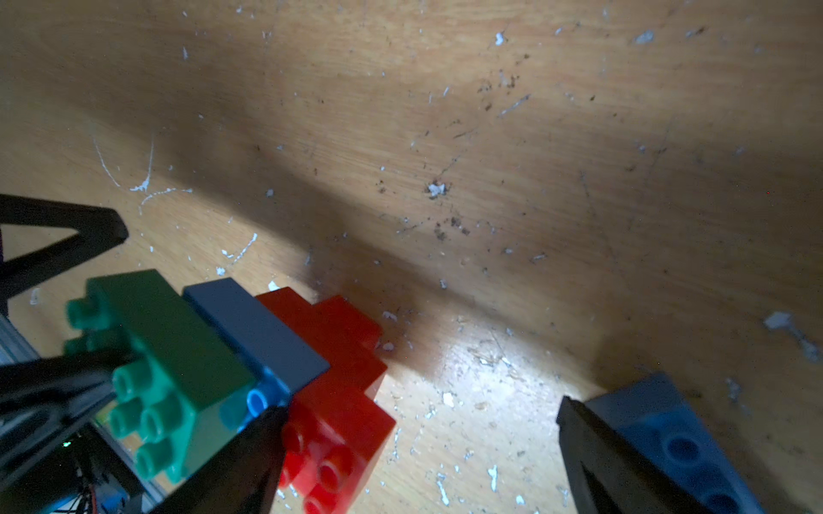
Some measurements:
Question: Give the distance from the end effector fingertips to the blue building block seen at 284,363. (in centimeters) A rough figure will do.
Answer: 5

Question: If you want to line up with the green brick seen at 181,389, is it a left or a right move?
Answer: left

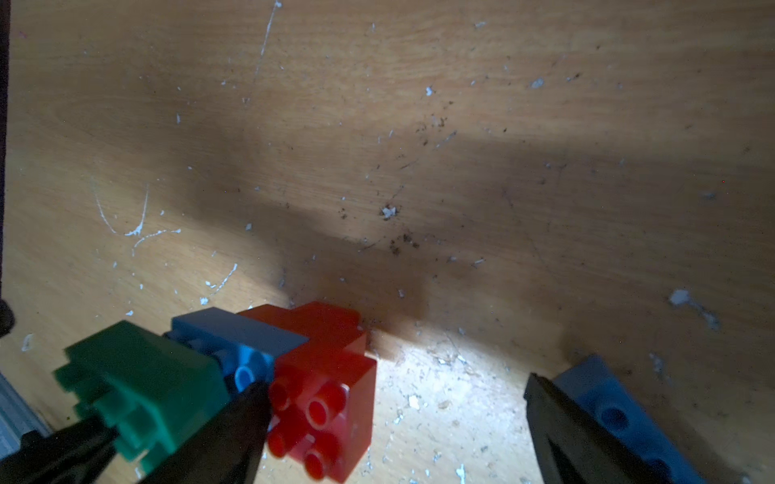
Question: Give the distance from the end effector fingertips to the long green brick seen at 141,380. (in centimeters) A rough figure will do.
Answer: 8

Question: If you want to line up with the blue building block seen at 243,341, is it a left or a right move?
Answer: left

